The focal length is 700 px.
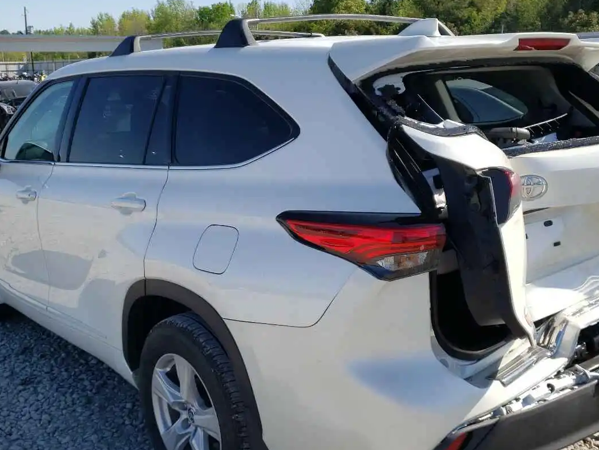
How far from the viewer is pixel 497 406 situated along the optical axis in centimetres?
222

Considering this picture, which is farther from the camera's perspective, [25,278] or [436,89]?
[25,278]

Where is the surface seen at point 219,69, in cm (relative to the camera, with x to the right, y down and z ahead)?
(-33, -63, 290)

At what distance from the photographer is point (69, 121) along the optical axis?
12.4 feet

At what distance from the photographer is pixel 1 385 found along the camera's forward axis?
13.6 feet

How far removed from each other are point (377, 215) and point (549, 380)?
0.86m

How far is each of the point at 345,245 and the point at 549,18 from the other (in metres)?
70.5

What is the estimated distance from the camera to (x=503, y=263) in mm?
2142

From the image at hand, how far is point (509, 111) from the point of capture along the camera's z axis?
326cm

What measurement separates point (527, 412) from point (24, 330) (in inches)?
153

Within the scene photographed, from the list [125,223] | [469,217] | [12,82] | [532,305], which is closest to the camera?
[469,217]

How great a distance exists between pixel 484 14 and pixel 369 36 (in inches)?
3161

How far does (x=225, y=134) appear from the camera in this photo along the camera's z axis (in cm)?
278

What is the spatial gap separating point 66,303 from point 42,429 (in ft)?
2.22

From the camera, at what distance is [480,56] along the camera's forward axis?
9.01 ft

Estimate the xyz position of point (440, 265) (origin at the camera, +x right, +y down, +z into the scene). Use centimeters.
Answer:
(44, 13, 219)

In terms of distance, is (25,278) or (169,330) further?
(25,278)

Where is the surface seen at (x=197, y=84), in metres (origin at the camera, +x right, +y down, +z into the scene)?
(-0.43, -0.59, 3.00)

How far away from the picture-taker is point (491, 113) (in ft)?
10.4

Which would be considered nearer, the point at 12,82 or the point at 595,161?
the point at 595,161

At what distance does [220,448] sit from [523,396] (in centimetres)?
112

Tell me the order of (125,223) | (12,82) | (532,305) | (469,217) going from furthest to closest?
1. (12,82)
2. (125,223)
3. (532,305)
4. (469,217)

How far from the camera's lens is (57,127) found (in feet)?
12.7
